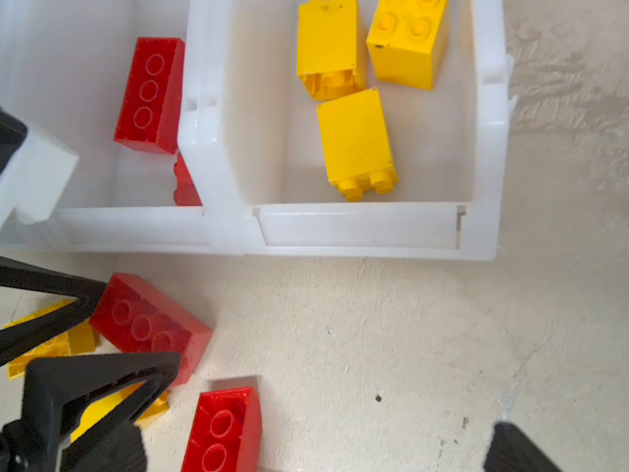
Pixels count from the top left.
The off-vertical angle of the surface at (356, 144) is 88°.
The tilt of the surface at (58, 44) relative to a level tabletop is 88°.
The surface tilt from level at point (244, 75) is 90°.
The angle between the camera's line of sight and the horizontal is 71°.
